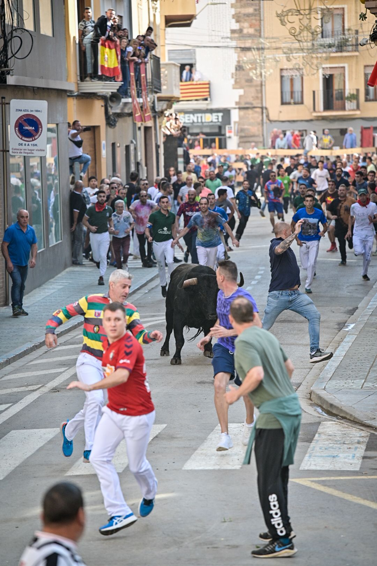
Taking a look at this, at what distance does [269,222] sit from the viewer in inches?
1435

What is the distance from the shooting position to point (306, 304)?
12.7 meters

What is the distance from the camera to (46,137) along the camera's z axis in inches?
693

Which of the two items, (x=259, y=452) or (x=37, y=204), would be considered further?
(x=37, y=204)

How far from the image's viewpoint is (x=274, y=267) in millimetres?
12719

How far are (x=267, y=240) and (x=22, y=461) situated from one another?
69.2 ft

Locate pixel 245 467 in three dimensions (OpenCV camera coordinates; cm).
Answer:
(50, 160, 847)

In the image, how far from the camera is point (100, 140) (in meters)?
30.4

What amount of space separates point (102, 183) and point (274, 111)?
40.8 meters

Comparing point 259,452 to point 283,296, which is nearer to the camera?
point 259,452

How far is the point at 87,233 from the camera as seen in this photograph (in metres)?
24.0

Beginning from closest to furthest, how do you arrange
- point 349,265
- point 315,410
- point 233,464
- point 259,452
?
1. point 259,452
2. point 233,464
3. point 315,410
4. point 349,265

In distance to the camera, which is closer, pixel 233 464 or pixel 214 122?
pixel 233 464

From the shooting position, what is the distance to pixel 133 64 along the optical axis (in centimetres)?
3306

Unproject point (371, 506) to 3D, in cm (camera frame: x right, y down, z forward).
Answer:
(138, 168, 736)

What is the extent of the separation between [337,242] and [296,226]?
16946 mm

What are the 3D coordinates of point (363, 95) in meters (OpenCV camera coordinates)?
(11.55, -12.38, 64.62)

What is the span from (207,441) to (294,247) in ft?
58.7

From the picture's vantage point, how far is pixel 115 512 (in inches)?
270

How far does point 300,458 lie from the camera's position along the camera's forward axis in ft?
28.7

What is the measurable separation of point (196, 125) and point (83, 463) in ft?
190

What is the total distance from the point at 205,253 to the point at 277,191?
40.5ft

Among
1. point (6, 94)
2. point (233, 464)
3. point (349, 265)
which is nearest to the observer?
point (233, 464)
